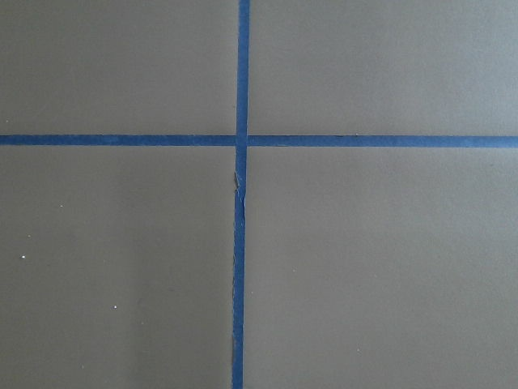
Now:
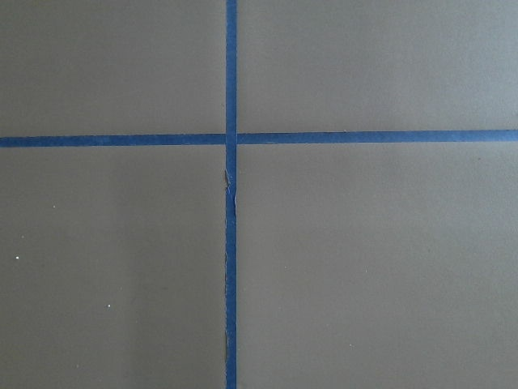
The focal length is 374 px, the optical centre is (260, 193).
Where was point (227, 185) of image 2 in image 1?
[237, 187]
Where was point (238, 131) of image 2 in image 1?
[249, 133]
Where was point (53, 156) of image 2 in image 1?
[61, 155]
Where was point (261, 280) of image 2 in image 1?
[269, 284]
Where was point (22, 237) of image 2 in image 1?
[28, 236]
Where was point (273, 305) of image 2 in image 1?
[281, 309]
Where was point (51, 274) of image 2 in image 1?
[57, 274]
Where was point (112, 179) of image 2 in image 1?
[120, 179]
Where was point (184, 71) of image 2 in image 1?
[195, 71]
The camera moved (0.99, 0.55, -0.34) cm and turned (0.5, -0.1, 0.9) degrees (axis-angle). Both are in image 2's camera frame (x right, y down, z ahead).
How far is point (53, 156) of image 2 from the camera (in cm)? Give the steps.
Same point in image 1: (61, 155)
Lens distortion: small
Corrected for the turn = (61, 155) rotated by (-0.5, 0.1, -0.9) degrees = (61, 161)
Parallax in x = 61 − 53 = 8 px, too small to triangulate
Depth ≈ 35.5 cm
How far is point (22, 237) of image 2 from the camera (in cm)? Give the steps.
Same point in image 1: (28, 236)
Lens distortion: small
Corrected for the turn = (28, 236) rotated by (-0.5, 0.1, -0.9) degrees = (29, 243)
Parallax in x = 29 − 22 = 7 px, too small to triangulate
Depth ≈ 35.6 cm
